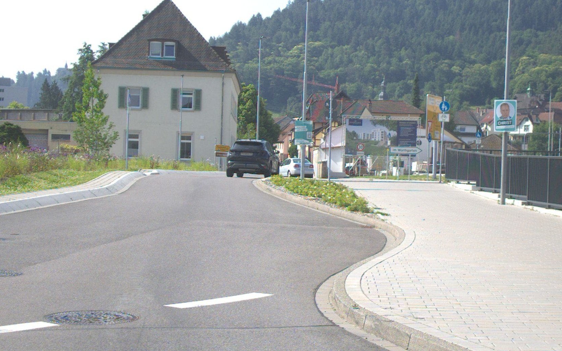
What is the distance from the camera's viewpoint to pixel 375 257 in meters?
16.2

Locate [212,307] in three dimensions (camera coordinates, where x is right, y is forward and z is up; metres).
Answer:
(-0.64, 10.86, -1.22)

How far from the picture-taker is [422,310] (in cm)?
1014

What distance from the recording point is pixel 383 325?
374 inches

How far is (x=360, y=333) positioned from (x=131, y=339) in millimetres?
1904

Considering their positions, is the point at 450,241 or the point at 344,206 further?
the point at 344,206

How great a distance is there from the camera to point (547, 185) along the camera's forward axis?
93.4 ft

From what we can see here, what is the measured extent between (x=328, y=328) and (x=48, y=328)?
2321 mm

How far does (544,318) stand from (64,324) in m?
4.02

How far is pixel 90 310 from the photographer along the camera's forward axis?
10.5 meters

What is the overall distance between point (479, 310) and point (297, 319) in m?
1.59

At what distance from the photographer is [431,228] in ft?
66.4

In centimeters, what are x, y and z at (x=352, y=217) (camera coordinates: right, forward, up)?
(147, 2387, -85)

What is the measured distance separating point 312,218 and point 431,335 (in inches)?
549

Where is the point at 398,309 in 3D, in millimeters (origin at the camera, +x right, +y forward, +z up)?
(1017, 10101, -1158)

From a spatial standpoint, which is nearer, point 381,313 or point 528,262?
point 381,313

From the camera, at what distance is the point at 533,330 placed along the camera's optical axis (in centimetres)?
913

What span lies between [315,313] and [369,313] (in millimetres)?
897

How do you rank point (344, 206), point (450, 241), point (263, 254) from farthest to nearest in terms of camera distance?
point (344, 206) > point (450, 241) > point (263, 254)

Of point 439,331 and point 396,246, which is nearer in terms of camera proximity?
point 439,331

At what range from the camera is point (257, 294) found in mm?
11899

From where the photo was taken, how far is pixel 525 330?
919 cm

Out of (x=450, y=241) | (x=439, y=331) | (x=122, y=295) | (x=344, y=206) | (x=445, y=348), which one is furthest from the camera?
(x=344, y=206)
